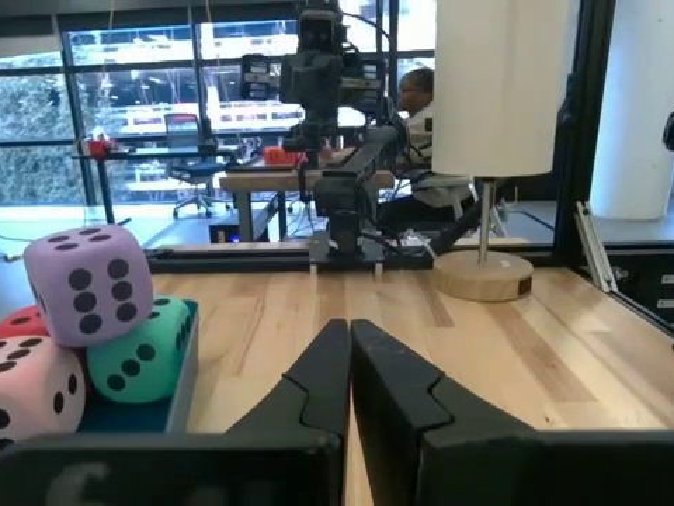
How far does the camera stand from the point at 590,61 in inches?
26.27

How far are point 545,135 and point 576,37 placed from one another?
207 mm

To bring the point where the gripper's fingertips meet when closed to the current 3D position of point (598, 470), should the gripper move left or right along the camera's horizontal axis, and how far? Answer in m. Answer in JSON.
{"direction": "right", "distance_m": 0.017}

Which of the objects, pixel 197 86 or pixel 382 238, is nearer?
pixel 382 238

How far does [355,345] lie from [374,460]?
21 millimetres

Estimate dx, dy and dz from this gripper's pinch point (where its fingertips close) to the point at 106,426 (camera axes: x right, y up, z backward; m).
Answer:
(-0.203, -0.129, -0.268)

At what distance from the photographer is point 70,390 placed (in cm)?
36.2

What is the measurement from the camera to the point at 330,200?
72.7cm

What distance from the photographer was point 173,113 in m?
4.448

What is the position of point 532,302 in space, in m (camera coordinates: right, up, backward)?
(0.262, -0.067, -0.625)

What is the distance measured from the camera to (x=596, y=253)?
27.33 inches

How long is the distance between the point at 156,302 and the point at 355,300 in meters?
0.292

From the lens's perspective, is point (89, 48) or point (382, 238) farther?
point (89, 48)

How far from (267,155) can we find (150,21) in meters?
3.107

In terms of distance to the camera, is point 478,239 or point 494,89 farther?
point 478,239

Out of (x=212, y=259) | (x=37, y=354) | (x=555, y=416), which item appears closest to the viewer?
(x=37, y=354)

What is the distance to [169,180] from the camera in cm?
455.2

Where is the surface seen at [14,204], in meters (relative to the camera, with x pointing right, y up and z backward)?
(-3.479, 0.524, -4.687)

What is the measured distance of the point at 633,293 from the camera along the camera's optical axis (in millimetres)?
766

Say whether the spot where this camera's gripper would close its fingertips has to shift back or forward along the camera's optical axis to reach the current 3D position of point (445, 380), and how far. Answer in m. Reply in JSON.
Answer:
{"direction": "back", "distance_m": 0.035}

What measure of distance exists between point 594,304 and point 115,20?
493.5 cm

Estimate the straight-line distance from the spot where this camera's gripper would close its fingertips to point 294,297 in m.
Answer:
0.552

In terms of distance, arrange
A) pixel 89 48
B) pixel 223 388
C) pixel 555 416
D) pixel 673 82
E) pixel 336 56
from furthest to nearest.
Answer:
pixel 89 48, pixel 673 82, pixel 336 56, pixel 223 388, pixel 555 416

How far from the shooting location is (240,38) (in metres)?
4.322

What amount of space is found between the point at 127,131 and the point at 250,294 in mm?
4500

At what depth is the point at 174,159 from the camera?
4.381 m

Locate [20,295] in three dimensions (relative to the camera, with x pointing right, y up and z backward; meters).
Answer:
(-2.136, -0.288, -2.925)
